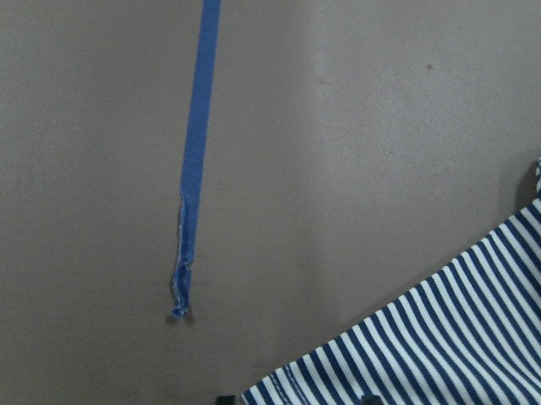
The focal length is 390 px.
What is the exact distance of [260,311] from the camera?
17.4 cm

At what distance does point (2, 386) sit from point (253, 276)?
113mm

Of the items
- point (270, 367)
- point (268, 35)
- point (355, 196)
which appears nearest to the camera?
point (270, 367)

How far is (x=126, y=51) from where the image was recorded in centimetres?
21.0

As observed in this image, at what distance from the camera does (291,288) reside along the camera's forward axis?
178 mm

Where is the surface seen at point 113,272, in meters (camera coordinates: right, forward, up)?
(-0.071, 0.176, -0.030)

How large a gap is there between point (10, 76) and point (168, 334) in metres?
0.156

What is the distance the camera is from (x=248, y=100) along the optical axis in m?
0.204

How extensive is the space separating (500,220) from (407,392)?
9.4cm

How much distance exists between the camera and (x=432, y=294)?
179 mm

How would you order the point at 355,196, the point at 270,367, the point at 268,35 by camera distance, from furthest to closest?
the point at 268,35
the point at 355,196
the point at 270,367

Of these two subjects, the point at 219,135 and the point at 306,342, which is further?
the point at 219,135

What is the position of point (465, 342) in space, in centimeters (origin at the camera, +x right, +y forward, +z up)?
(8.6, 17.3, -6.1)

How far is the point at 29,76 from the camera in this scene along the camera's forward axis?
20.3cm

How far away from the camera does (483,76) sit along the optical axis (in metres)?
0.216

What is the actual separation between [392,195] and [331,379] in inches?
3.53

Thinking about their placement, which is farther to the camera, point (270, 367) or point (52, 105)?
point (52, 105)

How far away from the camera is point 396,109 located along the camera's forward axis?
20.7 cm

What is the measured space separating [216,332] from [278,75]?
0.436 feet

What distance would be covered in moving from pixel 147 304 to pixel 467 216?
0.513 feet

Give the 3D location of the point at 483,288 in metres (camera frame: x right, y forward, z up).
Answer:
(0.098, 0.181, -0.038)

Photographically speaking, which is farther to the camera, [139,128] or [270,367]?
[139,128]

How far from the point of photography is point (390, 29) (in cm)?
22.1
